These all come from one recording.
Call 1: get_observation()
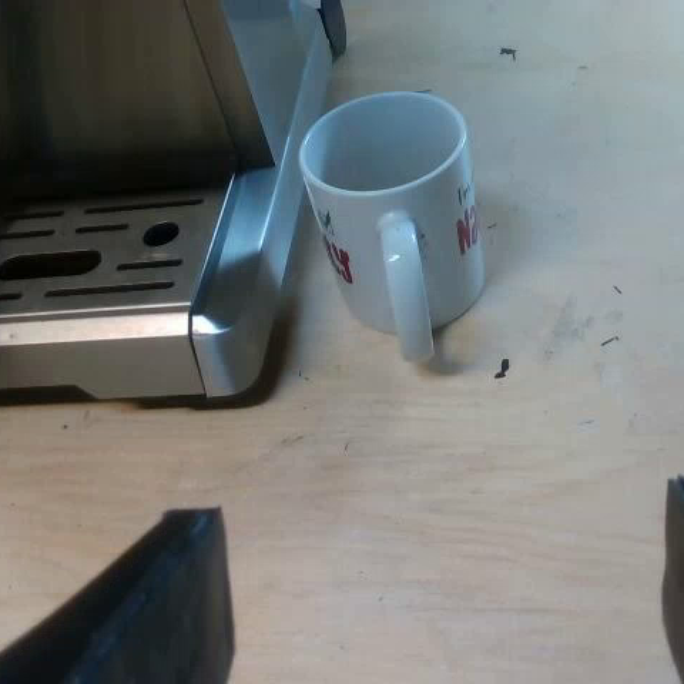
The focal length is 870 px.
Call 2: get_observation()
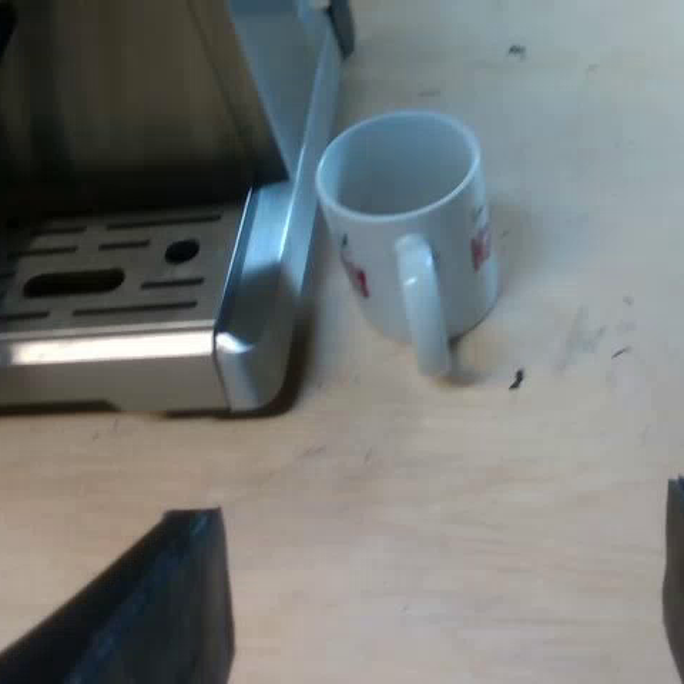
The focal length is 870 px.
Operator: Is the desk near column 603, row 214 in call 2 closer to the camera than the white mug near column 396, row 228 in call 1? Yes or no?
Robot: No.
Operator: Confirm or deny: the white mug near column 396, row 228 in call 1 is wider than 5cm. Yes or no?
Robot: Yes.
